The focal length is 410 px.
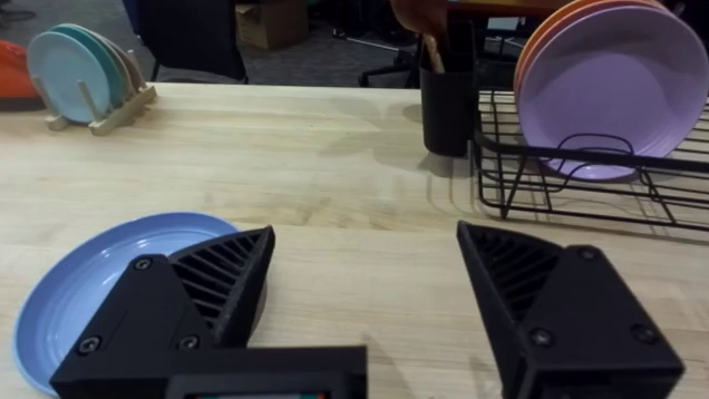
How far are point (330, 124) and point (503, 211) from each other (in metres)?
0.264

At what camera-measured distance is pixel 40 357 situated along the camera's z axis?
298mm

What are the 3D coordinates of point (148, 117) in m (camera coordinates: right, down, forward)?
(-0.295, -0.118, 0.587)

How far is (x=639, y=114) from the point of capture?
0.425 meters

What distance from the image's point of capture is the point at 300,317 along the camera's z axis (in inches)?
13.10

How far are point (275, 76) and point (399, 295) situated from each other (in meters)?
2.605

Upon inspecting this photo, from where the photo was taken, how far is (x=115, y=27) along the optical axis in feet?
11.262

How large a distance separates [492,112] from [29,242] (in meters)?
0.557

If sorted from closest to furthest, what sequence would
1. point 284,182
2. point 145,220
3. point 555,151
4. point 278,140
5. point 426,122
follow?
1. point 555,151
2. point 145,220
3. point 426,122
4. point 284,182
5. point 278,140

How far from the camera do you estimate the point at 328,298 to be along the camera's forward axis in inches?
13.62

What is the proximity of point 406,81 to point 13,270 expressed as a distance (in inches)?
96.10

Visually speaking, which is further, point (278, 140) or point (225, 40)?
point (225, 40)

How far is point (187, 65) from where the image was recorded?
1611mm

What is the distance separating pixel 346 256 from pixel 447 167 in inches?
7.06

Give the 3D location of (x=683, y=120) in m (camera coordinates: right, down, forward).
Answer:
(0.340, -0.081, 0.413)

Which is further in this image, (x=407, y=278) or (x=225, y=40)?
(x=225, y=40)

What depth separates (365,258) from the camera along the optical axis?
37.8cm

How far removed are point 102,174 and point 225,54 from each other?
3.790 ft

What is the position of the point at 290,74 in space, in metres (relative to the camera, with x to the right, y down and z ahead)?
(-0.430, -0.844, 2.735)

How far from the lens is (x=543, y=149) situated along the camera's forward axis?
13.34 inches

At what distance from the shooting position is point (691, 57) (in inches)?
15.34

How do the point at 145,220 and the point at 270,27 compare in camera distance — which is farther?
the point at 270,27

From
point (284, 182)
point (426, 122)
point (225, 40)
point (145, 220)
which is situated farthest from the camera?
point (225, 40)
